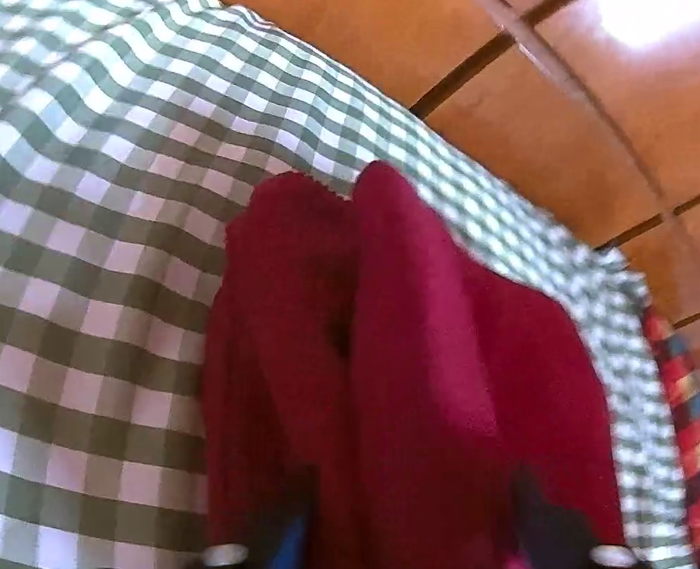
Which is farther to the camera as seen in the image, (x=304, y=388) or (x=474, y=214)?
(x=474, y=214)

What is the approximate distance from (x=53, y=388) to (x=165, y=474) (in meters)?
0.05

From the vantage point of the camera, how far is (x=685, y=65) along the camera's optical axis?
339 millimetres

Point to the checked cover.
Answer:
(31, 247)

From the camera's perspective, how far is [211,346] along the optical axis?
6.50 inches

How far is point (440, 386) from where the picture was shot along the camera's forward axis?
0.12 m

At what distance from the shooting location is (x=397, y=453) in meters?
0.11

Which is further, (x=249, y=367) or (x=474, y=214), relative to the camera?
(x=474, y=214)

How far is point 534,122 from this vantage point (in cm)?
45.2

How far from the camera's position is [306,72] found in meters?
0.31

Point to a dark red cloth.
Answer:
(417,331)

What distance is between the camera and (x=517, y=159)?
1.643 ft

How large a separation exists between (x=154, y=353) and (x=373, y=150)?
0.724 ft

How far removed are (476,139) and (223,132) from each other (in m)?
0.34

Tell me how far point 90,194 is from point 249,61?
16.6 cm

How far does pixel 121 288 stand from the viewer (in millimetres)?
163

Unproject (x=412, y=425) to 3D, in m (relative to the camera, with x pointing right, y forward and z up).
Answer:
(0.017, 0.117, -0.040)

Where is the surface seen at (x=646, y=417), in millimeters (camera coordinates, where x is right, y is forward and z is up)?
(390, 457, -164)

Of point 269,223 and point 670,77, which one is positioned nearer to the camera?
point 269,223
